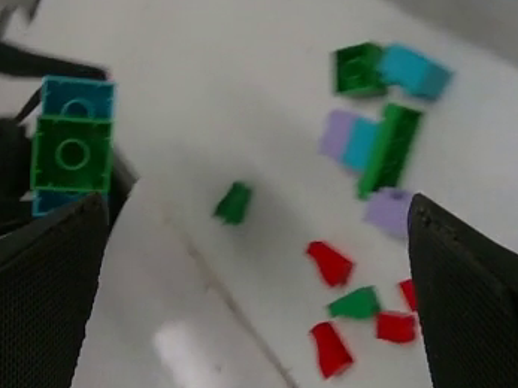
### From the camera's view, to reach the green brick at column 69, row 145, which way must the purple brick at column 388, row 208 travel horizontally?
left

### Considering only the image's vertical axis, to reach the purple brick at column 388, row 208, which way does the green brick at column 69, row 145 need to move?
down

